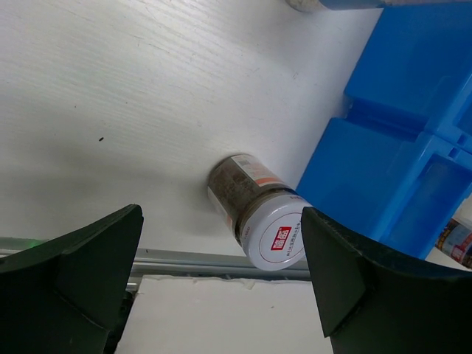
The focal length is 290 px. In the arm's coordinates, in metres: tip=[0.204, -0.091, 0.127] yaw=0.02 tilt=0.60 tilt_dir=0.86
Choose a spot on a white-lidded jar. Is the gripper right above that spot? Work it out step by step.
White-lidded jar: pixel (259, 206)
Going straight down, the gripper lands at: (168, 144)
Offset right in the image ≈ 0.043 m
Offset up in the image ≈ -0.025 m
Image right, in the arm's axes = (cos(yaw), sin(yaw)) = (cos(0.02), sin(0.02)) = (1.000, 0.020)
Image up, in the arm's axes = (-sin(yaw), cos(yaw)) = (-0.020, 1.000)
Move = offset right * image right + offset up * image up = 0.043 * (1.000, 0.020) + (-0.025) * (-0.020, 1.000) = (0.043, -0.024) m
Goal = tip + move = (0.204, -0.091) + (0.043, -0.024) = (0.247, -0.115) m
Distance to move = sqrt(0.043^2 + (-0.024)^2) = 0.049 m
Lined up (within 0.02 m)? 0.049 >= 0.02, so no
